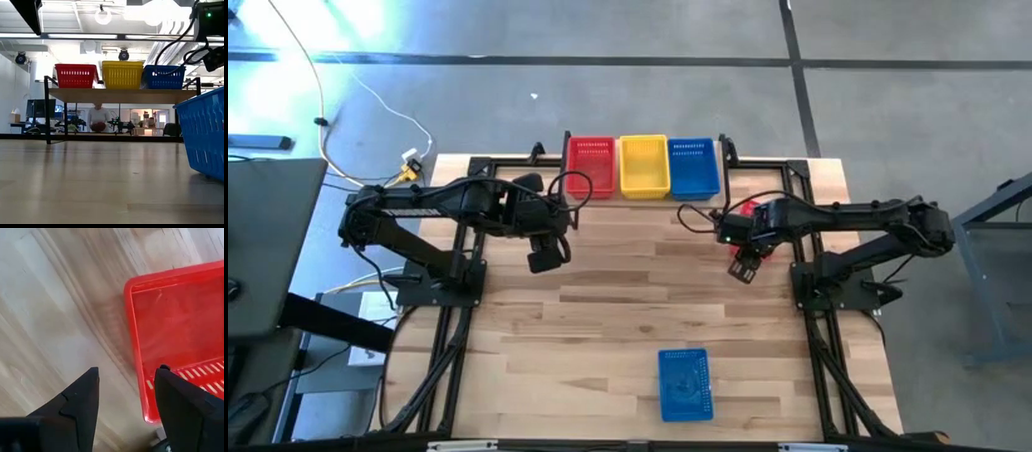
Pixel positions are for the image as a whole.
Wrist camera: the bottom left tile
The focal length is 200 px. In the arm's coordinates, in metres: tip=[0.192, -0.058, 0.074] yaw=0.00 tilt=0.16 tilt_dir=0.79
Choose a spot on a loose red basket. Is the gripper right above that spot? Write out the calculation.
Loose red basket: pixel (204, 334)
Spot straight below the gripper: (107, 337)
Error right in the picture: about 0.103 m
Error up in the picture: about 0.000 m
Picture right, in the arm's axes = (cos(yaw), sin(yaw)) = (cos(0.00), sin(0.00)) = (1.000, 0.000)
Picture up, in the arm's axes = (-sin(yaw), cos(yaw)) = (0.000, 1.000)
Move = error right * picture right + error up * picture up = 0.103 * (1.000, 0.000) + 0.000 * (0.000, 1.000) = (0.103, 0.000) m
Target = tip + move = (0.192, -0.058) + (0.103, 0.000) = (0.295, -0.058) m
Distance to move = sqrt(0.103^2 + 0.000^2) = 0.103 m
Lined up (within 0.02 m)? 0.103 >= 0.02, so no
